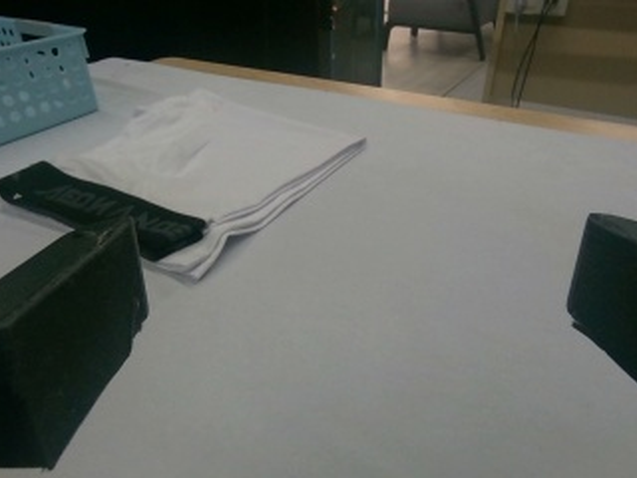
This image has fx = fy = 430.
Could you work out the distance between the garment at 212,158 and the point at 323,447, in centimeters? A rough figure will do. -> 28
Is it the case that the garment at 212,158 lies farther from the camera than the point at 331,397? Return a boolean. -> True
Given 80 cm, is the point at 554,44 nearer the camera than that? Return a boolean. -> False
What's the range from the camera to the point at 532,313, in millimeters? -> 217
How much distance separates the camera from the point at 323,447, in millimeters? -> 168
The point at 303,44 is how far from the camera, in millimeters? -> 1578
